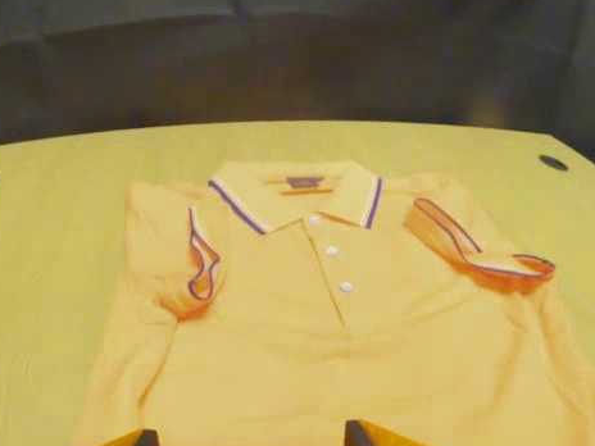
**What's the camera's distance to point (99, 415) (cm)?**
18.1 cm.

**Can you see whether point (584, 126) or point (354, 150) is farther from the camera?**
Point (584, 126).

**Along the camera's optical axis, how much farther is point (300, 0) than point (209, 294) (cm)?**
27.6 cm.

